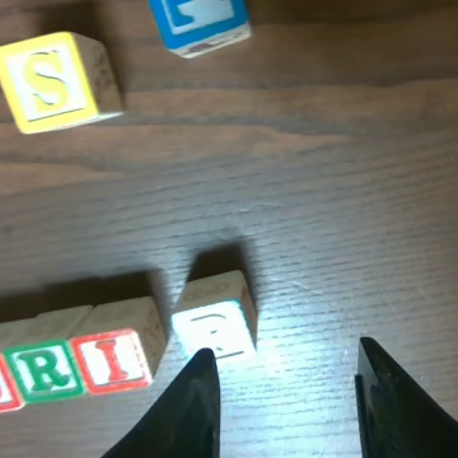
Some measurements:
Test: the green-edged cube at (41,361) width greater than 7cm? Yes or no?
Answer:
no
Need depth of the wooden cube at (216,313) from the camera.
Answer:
approx. 17.3cm
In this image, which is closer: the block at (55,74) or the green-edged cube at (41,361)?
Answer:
the block
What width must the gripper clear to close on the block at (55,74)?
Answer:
approx. 3.8cm
